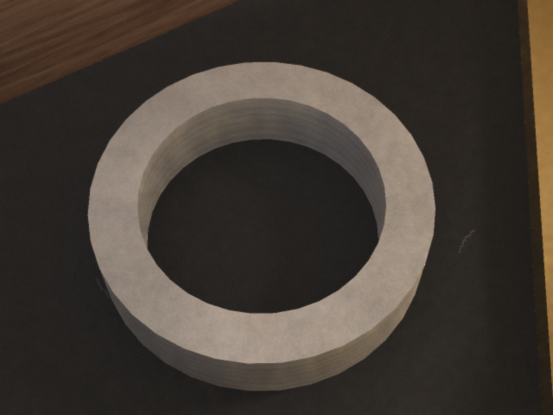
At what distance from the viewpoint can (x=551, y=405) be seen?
25.5 centimetres

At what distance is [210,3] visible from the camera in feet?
2.540

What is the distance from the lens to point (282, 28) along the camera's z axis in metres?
0.338

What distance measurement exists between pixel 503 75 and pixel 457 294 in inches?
3.57

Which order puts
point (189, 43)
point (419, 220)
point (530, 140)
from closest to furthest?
point (419, 220)
point (530, 140)
point (189, 43)

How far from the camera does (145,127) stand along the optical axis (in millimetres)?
286

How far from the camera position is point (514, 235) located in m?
0.294

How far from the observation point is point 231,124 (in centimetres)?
30.3

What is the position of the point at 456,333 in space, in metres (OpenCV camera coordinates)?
(0.056, 0.039, 0.277)

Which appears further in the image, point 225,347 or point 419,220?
point 419,220

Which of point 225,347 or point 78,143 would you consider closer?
point 225,347

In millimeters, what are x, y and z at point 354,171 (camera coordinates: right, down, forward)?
(26, -12, 302)

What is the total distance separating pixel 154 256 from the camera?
0.291 metres

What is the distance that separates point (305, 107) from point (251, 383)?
9.1cm

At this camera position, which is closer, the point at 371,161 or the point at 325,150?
the point at 371,161

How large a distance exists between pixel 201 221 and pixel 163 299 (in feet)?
0.151

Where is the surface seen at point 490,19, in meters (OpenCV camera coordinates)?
(0.081, -0.071, 0.340)

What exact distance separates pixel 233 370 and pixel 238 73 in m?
0.101

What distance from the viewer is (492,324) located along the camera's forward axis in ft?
0.914

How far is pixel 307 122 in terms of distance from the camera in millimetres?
299

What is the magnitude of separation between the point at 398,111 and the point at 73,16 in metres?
0.448

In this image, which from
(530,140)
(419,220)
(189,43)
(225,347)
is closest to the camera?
(225,347)

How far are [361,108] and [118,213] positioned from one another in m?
0.085
